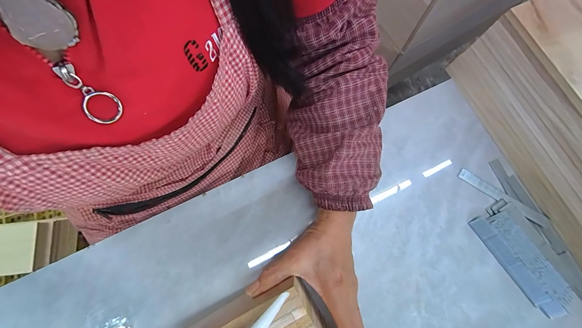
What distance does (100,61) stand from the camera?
0.14 metres

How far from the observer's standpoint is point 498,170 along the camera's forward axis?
0.33m

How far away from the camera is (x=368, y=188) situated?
0.851 feet

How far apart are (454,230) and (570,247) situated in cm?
13.1

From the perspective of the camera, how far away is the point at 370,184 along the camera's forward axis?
10.22 inches

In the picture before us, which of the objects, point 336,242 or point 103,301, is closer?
point 336,242

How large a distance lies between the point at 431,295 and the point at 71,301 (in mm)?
441

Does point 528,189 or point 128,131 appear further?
point 528,189

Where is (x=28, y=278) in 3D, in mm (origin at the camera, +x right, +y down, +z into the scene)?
(-325, 142, 305)

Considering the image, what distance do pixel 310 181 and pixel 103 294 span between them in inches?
11.47

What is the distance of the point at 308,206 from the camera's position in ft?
1.07

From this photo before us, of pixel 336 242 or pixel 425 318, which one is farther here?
pixel 425 318

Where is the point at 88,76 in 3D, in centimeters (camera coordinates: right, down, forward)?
(-12.0, -5.2, 14.7)

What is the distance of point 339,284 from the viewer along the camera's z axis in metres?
0.24

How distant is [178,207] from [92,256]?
0.12 metres

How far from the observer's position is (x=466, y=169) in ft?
1.08

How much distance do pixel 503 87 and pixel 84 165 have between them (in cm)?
42.8

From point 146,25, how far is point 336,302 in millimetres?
262

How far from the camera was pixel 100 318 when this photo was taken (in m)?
0.30

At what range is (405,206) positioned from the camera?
0.32 metres

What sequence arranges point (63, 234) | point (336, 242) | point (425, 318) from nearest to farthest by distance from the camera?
point (336, 242) < point (425, 318) < point (63, 234)

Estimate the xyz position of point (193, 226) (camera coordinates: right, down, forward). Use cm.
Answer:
(-12.7, 8.2, 32.2)

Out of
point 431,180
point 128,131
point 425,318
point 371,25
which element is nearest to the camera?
point 128,131
